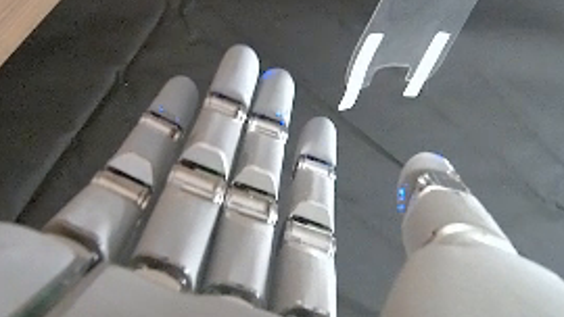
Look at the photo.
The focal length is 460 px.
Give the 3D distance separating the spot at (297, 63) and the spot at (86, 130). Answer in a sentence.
Between the spot at (297, 63) and the spot at (86, 130), the distance is 0.248 m.

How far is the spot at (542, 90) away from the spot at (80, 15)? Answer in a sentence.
Measured in 3D, the distance from the spot at (542, 90) to the spot at (80, 15) is 0.633 m.

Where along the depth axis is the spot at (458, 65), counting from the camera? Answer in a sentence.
Looking through the camera, the spot at (458, 65) is about 0.650 m away.

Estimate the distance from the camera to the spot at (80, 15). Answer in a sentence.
From where the picture was taken, the spot at (80, 15) is about 0.481 m away.

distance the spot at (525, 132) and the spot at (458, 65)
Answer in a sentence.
Measured in 3D, the distance from the spot at (525, 132) to the spot at (458, 65) is 0.139 m.

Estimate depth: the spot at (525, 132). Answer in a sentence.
In camera coordinates, the spot at (525, 132) has a depth of 0.675 m.

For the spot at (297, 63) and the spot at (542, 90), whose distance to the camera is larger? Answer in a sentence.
Between the spot at (297, 63) and the spot at (542, 90), the more distant from the lens is the spot at (542, 90).

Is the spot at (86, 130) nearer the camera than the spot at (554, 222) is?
yes

